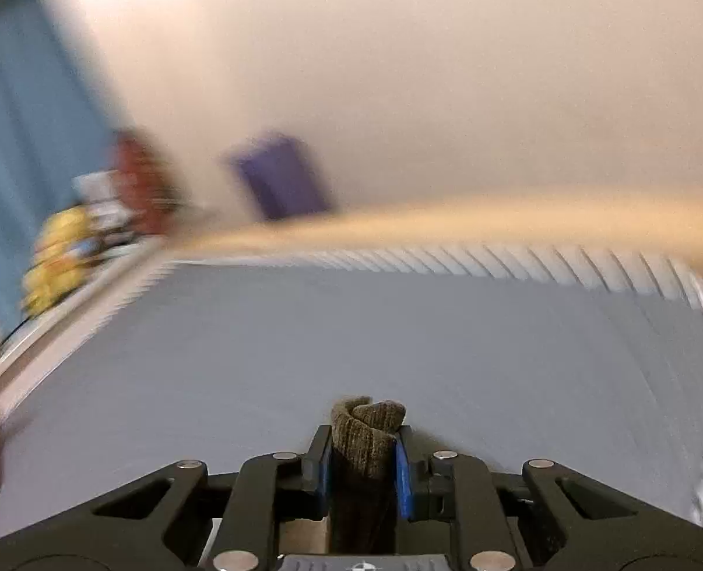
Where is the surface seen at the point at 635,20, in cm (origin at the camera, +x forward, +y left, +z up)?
(51.8, -46.0, 46.3)

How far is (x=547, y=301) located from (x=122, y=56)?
61.59 inches

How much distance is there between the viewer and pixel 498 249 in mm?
500

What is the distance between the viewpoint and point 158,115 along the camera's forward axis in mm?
1335

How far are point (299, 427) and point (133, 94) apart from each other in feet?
4.53

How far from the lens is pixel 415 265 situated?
60.2 cm

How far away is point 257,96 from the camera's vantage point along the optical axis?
1269 millimetres

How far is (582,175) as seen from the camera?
776 mm

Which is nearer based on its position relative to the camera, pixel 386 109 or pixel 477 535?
pixel 477 535

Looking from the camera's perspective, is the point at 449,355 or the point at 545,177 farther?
the point at 545,177

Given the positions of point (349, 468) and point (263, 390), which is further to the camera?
point (263, 390)

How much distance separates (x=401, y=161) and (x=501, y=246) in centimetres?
64.3

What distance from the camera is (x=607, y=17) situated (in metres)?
0.55

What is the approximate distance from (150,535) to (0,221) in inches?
83.91

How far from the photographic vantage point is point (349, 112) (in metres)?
1.08

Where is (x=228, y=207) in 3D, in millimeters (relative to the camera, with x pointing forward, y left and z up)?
(1520, 441, 287)

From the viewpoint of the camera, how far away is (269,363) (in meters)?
0.56
